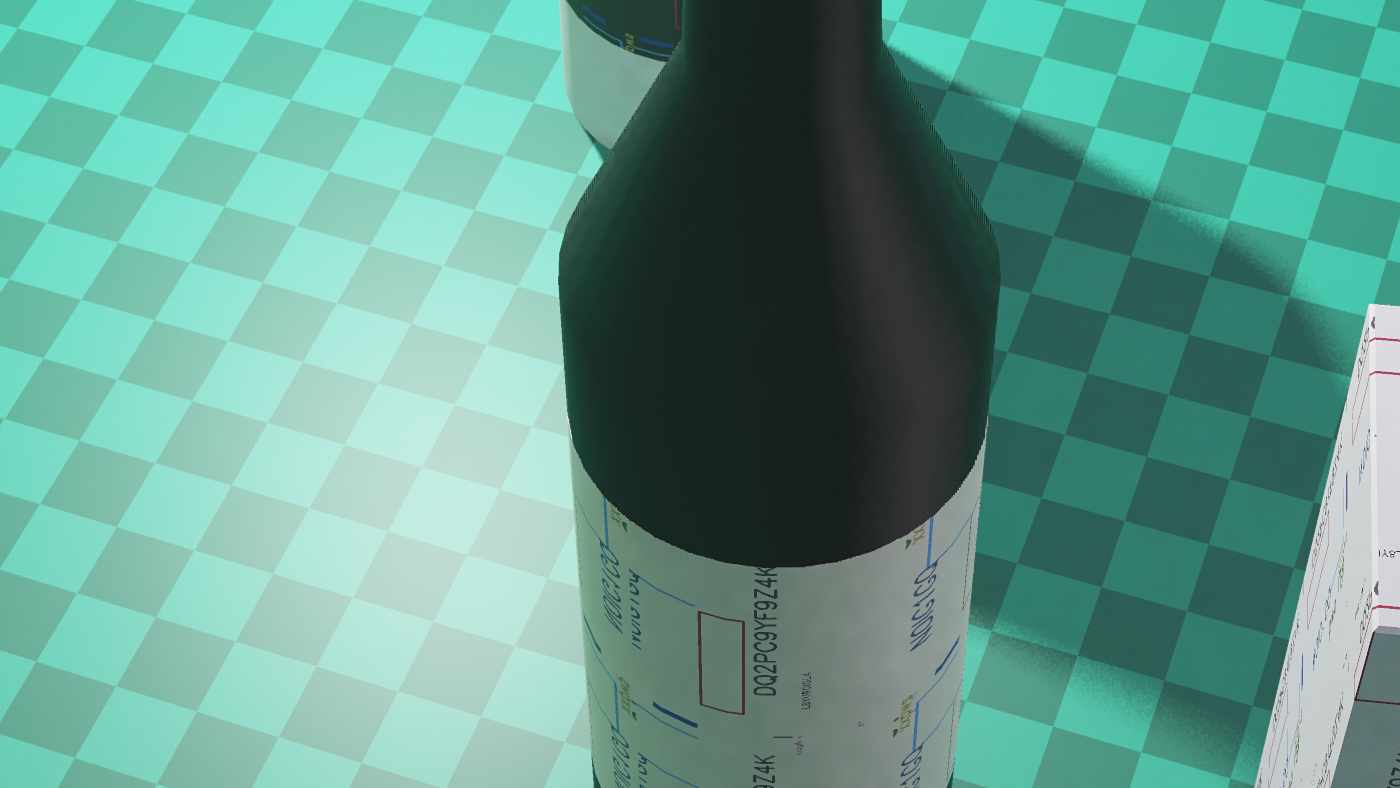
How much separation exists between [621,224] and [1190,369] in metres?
0.283

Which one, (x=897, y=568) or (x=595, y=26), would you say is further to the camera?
(x=595, y=26)

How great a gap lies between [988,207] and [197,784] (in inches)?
9.89

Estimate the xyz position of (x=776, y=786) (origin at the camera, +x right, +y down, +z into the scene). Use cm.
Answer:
(1.5, 7.5, 59.5)

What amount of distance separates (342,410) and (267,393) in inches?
0.77

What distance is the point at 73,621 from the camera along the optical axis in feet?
2.355

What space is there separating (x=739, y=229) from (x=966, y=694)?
23.3 cm

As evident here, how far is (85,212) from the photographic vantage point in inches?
31.43

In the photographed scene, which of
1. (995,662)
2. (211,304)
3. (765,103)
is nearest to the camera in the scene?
(765,103)

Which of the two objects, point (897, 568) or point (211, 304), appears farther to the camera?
point (211, 304)

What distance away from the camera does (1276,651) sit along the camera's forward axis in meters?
0.709

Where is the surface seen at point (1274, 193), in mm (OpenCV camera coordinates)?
(147, -51, 798)

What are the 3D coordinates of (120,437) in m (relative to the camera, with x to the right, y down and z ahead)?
(-0.139, 0.010, 0.752)

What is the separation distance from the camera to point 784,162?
1.606 ft

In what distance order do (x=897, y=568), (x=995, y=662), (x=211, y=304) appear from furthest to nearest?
(x=211, y=304) > (x=995, y=662) > (x=897, y=568)

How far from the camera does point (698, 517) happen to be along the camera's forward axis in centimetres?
53.4

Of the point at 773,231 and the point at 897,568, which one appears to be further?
the point at 897,568

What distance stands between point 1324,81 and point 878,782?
0.299m

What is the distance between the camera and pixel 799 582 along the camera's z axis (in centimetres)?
54.3

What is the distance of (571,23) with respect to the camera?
31.15 inches

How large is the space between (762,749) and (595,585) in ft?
0.145

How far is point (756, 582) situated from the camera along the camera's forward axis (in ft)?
1.784

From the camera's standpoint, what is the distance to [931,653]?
22.97 inches
